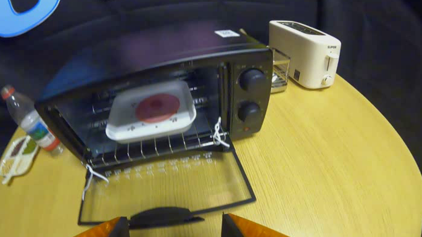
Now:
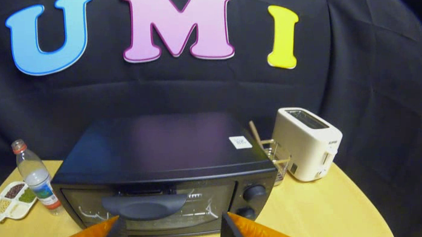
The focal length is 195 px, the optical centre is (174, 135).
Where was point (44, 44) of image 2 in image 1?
[19, 7]
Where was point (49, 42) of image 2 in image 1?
[24, 4]
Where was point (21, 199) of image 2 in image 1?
[24, 153]
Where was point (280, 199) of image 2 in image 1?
[288, 105]
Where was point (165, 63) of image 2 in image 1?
out of view
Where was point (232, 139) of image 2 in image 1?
[218, 32]
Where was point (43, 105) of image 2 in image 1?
[31, 62]
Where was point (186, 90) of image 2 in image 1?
[170, 14]
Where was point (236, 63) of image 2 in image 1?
out of view
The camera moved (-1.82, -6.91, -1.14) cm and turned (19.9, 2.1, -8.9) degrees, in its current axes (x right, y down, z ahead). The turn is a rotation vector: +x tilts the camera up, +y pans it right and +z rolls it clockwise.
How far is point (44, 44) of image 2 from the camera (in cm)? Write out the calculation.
Same point in image 1: (19, 7)
Lens distortion: too large to triangulate
Depth ≈ 48.5 cm
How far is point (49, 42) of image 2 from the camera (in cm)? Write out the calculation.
Same point in image 1: (24, 4)
Lens distortion: too large to triangulate
Depth ≈ 48.6 cm
